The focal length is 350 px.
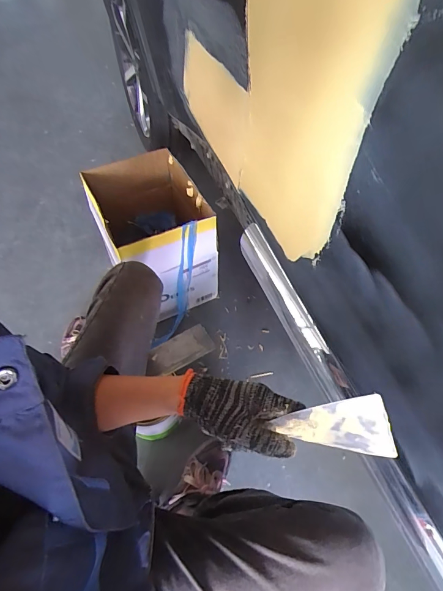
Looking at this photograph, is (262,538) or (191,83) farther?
(191,83)

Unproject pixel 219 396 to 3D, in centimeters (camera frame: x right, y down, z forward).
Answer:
(-0.2, 11.0, 37.9)

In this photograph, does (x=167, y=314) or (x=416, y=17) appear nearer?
(x=416, y=17)

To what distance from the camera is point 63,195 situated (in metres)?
1.465

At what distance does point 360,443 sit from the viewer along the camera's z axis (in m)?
0.360

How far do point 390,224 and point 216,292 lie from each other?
87.1 centimetres

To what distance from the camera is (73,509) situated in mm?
233

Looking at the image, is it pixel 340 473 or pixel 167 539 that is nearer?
pixel 167 539

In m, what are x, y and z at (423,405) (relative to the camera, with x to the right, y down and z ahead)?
(0.203, 0.110, 0.350)

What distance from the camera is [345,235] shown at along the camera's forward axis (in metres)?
0.396

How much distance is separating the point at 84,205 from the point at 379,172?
1.381m

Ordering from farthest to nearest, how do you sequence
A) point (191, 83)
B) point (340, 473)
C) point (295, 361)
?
point (295, 361) > point (340, 473) > point (191, 83)

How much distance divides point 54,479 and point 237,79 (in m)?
0.564

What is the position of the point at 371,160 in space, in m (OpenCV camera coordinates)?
(0.131, -0.119, 0.307)

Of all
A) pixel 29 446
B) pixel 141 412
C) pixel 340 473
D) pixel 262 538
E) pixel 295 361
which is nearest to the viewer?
pixel 29 446

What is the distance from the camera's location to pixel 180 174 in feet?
3.545

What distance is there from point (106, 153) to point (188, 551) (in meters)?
1.682

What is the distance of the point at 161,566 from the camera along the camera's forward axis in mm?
501

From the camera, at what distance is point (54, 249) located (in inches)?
53.73

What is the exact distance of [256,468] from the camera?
0.876 m

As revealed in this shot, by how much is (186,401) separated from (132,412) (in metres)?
0.086

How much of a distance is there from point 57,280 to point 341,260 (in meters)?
1.125

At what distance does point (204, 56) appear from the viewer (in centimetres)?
64.5
